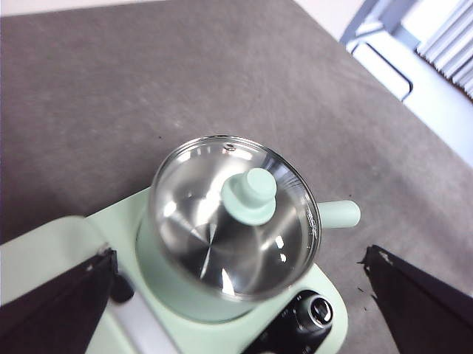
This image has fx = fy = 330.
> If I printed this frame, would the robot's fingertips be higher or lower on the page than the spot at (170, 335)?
Higher.
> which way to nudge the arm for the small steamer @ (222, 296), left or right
Left.
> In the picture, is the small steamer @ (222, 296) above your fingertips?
No.
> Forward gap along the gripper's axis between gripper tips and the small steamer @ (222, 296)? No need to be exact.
~10 centimetres.
